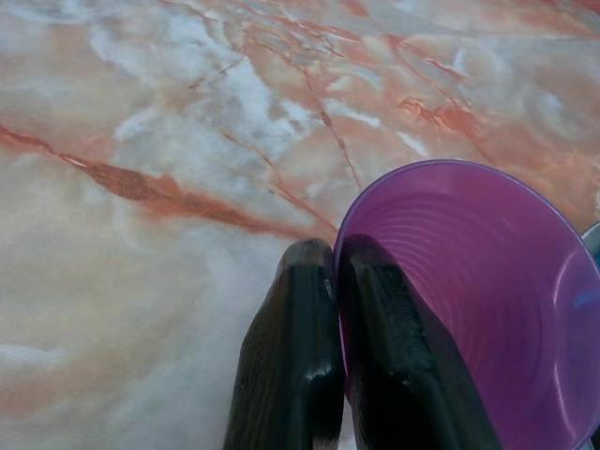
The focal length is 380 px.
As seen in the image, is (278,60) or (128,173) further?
(278,60)

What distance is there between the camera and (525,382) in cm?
10.3

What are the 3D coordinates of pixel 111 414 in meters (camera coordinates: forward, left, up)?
(0.140, 0.070, -0.071)

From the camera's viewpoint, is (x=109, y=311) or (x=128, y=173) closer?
(x=109, y=311)

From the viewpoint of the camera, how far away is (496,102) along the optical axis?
28.7cm

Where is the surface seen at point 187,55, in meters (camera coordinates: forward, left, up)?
(0.249, 0.074, 0.109)

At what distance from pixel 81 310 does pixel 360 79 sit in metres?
0.223

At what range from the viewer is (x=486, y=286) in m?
0.121

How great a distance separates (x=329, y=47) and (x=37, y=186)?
21.1 cm

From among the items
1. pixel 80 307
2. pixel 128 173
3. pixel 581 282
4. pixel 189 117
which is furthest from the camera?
pixel 189 117

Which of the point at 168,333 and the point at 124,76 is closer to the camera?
the point at 168,333

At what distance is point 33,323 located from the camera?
0.495 feet

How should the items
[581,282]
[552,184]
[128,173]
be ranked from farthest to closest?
[552,184], [128,173], [581,282]

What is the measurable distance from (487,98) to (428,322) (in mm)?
278

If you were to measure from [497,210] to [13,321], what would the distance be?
0.180 metres

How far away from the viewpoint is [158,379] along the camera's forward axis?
0.487 feet

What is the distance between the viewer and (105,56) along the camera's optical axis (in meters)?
0.236

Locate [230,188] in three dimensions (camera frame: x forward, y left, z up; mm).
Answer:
(201, 37, 18)

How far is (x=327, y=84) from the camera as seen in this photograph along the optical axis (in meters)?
0.260

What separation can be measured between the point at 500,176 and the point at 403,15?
0.275m

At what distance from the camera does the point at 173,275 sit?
0.561 feet

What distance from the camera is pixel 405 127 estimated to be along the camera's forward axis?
25.3cm
